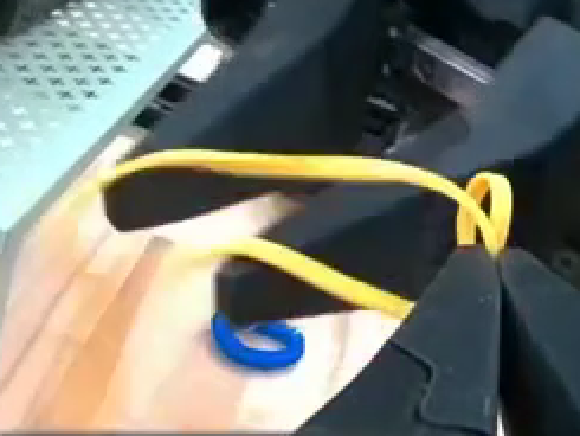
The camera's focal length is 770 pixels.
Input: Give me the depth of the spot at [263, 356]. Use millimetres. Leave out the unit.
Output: 478
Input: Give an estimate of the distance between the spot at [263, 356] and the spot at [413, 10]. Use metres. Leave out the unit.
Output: 0.332
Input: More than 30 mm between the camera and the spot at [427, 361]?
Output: yes
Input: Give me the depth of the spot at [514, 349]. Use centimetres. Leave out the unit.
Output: 8.3
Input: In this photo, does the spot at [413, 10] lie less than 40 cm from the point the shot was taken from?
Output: yes
